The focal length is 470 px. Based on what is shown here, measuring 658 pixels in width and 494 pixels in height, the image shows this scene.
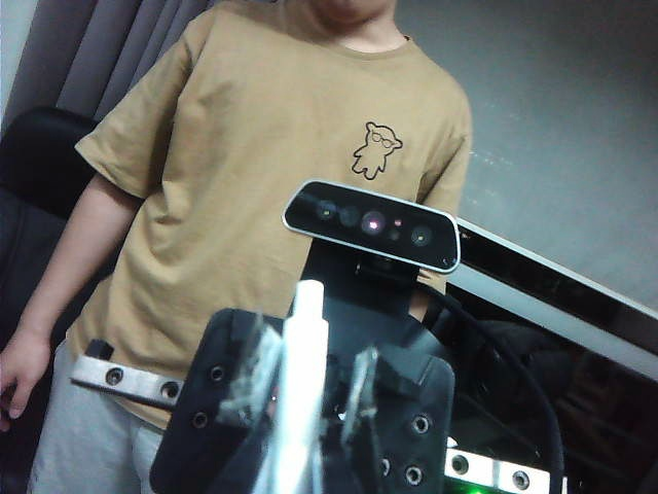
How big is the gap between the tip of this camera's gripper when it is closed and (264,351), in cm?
2.0

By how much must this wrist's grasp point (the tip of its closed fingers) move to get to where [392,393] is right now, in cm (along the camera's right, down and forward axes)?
(2.7, 1.0, 6.0)

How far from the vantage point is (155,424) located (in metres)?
0.628

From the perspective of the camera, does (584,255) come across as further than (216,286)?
Yes

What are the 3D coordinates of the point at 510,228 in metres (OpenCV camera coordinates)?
(0.507, -0.056, 1.372)

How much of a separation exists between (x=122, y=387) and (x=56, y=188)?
4.309 feet

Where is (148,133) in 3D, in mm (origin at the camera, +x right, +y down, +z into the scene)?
(-247, -150, 613)

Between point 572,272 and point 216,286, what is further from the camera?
point 572,272

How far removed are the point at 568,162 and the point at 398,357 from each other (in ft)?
4.504

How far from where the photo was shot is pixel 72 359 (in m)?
0.658

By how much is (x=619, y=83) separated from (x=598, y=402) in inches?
39.65

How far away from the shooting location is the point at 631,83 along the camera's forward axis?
1.304 metres

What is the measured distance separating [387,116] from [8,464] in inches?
39.41

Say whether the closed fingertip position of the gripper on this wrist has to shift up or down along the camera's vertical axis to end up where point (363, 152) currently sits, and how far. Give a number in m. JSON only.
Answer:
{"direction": "up", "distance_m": 0.149}

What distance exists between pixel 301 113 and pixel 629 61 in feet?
3.913

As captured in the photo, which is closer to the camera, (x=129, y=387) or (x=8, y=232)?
(x=129, y=387)

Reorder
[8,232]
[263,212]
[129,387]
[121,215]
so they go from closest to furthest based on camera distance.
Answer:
[129,387] → [263,212] → [121,215] → [8,232]

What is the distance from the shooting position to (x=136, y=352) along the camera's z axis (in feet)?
1.931

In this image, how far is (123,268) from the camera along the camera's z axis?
616 millimetres

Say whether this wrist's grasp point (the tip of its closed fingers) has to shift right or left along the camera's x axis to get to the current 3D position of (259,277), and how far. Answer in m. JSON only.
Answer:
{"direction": "left", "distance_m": 0.083}

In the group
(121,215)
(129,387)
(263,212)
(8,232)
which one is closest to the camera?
(129,387)

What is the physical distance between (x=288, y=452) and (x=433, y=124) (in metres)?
0.521

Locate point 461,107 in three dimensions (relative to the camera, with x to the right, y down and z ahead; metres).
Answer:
(0.154, -0.176, 0.585)

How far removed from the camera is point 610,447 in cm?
158.7

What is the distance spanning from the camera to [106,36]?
1277 mm

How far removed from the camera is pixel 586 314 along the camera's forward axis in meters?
1.421

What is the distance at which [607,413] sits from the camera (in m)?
1.565
